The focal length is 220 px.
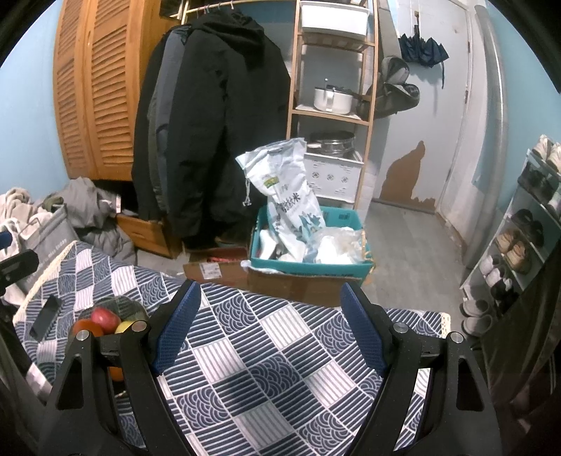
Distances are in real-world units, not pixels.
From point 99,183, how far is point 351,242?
1199mm

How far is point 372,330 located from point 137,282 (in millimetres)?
535

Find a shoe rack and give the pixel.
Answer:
(518, 239)

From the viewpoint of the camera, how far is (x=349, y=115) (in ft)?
2.315

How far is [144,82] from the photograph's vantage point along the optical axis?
0.512 m

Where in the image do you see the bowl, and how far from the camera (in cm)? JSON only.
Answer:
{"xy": [129, 307], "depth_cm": 39.9}

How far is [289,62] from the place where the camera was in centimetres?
78.4

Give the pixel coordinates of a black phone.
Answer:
(44, 317)

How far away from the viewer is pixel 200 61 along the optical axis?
0.455 m

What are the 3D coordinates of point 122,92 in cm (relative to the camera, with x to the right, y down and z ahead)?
(-54.7, -49.5, 53.7)

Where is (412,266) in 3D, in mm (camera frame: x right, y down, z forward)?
(816, 229, 1044)

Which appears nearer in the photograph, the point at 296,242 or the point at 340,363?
the point at 340,363

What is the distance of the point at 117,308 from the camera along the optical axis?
393 mm

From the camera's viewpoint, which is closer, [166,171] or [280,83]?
[166,171]

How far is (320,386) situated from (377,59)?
0.929 metres

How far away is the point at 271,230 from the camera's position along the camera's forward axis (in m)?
0.657

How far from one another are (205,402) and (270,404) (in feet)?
0.365

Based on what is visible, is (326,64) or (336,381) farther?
(326,64)

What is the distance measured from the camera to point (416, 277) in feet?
3.215

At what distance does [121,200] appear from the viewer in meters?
0.950
